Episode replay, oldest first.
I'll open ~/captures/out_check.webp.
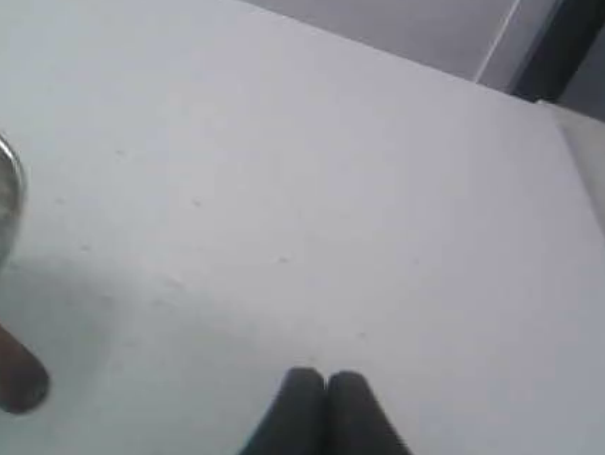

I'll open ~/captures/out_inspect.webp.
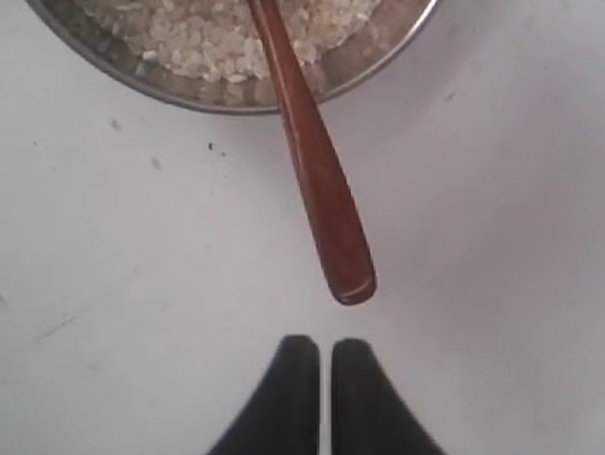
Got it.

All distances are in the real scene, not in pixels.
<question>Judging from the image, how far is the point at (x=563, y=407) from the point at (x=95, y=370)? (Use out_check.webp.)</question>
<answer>The distance is about 26.2 cm.</answer>
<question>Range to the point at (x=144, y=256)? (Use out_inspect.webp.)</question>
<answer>Looks like 28.7 cm.</answer>
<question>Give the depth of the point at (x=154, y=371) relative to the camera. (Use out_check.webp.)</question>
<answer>Around 33.0 cm.</answer>
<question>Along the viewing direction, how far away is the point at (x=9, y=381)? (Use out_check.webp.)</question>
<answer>The depth is 20.2 cm.</answer>
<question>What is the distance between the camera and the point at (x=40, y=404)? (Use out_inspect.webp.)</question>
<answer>About 29.1 cm.</answer>
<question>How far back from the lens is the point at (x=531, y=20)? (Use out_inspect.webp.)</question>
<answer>About 30.6 cm.</answer>
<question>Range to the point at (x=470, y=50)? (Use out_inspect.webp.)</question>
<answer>I'd estimate 30.2 cm.</answer>
